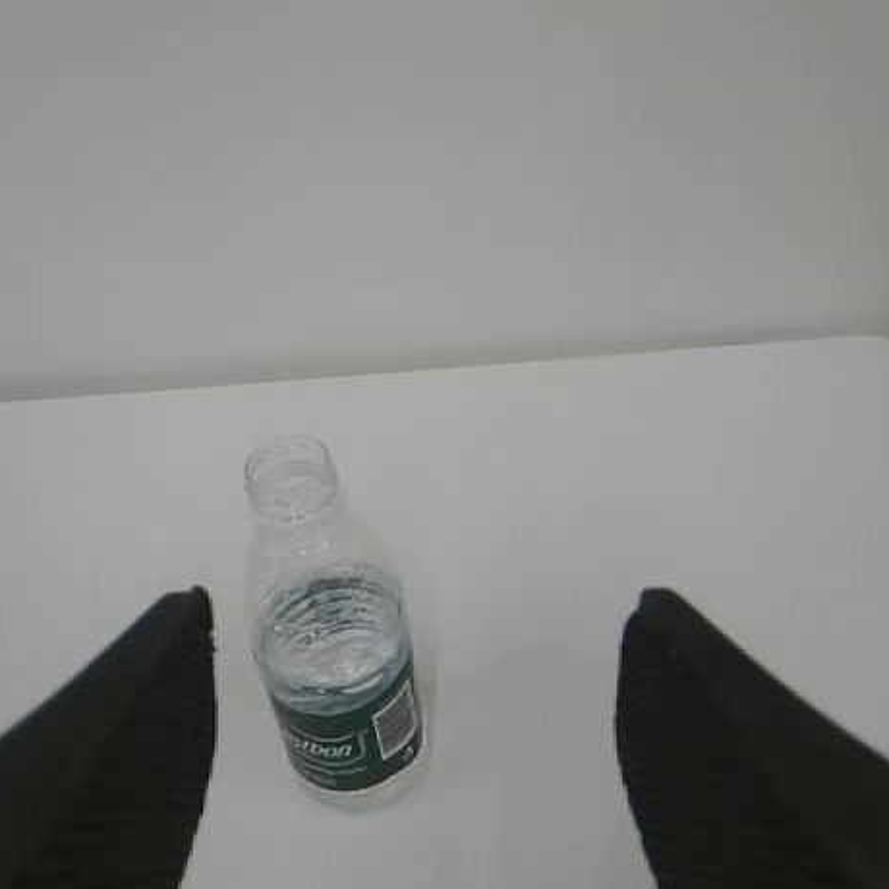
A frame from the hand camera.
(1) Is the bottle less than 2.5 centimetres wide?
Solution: No
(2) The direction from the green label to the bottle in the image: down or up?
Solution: up
